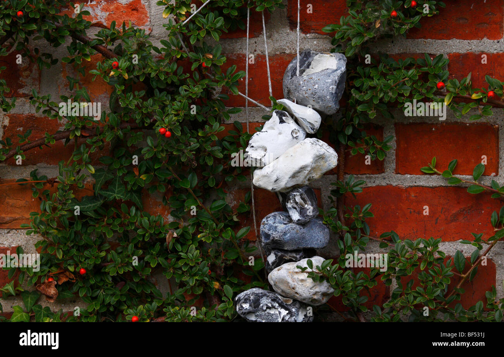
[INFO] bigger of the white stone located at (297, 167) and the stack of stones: the stack of stones
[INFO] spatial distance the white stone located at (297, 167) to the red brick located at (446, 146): 21 centimeters
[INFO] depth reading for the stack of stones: 77 centimeters
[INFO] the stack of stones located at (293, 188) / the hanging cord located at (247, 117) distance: 12 centimeters
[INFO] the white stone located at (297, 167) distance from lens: 74 centimeters
